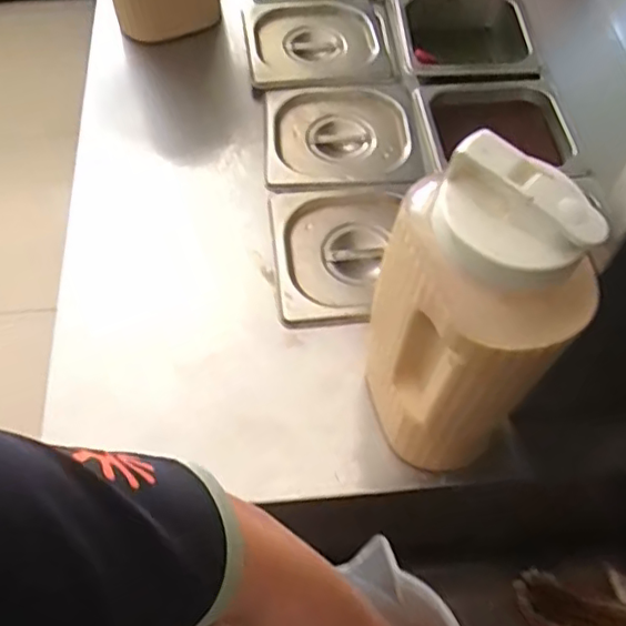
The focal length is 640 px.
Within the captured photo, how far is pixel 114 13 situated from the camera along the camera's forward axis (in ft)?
2.514

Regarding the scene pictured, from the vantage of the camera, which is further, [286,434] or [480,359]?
[286,434]

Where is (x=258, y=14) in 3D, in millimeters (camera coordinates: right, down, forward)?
(-71, -386, 828)

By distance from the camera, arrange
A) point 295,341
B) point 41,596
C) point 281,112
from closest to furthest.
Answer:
1. point 41,596
2. point 295,341
3. point 281,112

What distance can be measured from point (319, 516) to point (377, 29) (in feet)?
1.992

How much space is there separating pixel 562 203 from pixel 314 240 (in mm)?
345

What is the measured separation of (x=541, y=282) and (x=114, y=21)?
0.649 metres

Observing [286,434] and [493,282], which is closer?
[493,282]

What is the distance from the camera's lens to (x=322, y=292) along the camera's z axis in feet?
2.017

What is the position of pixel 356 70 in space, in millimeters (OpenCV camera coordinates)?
(54, -298, 785)

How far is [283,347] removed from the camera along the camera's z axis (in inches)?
23.10

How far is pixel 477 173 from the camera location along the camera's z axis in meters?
0.359

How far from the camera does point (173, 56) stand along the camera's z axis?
0.821 m

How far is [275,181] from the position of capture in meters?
0.680

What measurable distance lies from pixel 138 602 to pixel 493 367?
0.229 meters

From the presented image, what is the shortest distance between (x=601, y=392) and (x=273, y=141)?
1.401 ft

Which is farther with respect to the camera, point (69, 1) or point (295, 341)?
point (69, 1)

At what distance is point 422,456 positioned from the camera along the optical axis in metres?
0.499

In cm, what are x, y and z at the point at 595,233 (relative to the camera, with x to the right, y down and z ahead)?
(14.4, -4.1, 32.6)

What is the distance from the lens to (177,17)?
79.9 cm

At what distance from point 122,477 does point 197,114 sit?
656 mm

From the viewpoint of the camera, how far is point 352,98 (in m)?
0.751

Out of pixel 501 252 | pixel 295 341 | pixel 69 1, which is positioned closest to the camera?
pixel 501 252
